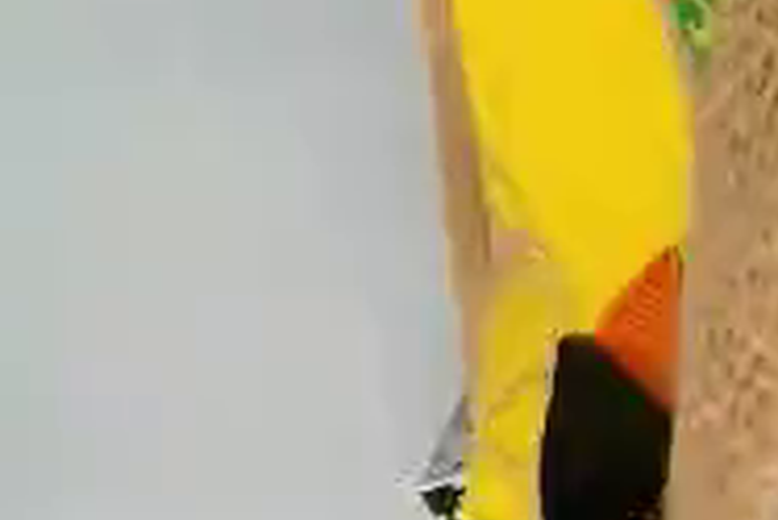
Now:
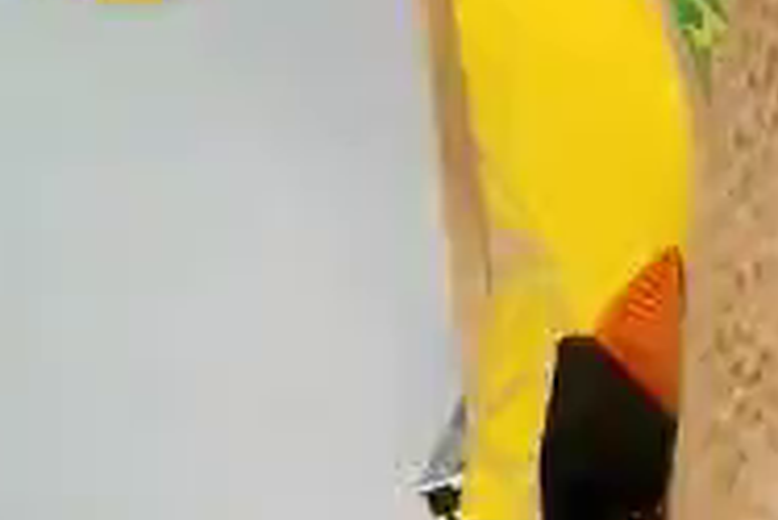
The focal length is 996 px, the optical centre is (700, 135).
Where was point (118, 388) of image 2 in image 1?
[21, 250]
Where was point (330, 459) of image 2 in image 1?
[245, 329]
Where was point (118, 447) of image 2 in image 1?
[22, 314]
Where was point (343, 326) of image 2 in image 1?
[255, 182]
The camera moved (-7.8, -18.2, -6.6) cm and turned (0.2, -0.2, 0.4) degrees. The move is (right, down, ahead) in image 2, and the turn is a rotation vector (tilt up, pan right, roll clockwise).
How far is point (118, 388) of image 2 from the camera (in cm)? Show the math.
Same point in image 1: (21, 250)
Lens distortion: small
Without the rotation = (21, 250) rotated by (-0.2, 0.2, -0.4) degrees = (27, 258)
Disparity in y = 258 - 388 = -130 px
Pixels from centre = 258 - 135 = 123 px
Depth = (focal length × move down - pixels from centre × move ahead) / disparity = (996 × (-18.2) - 123 × (-6.6)) / (-130) = (-18127.2 - (-811.8)) / (-130) = -17315.4 / (-130) = 133.2 cm
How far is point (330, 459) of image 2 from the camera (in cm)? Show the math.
Same point in image 1: (245, 329)
Lens distortion: small
Without the rotation = (245, 329) rotated by (-0.2, 0.2, -0.4) degrees = (250, 335)
Disparity in y = 335 - 459 = -124 px
Pixels from centre = 335 - 135 = 200 px
Depth = (focal length × move down - pixels from centre × move ahead) / disparity = (996 × (-18.2) - 200 × (-6.6)) / (-124) = (-18127.2 - (-1320)) / (-124) = -16807.2 / (-124) = 135.5 cm
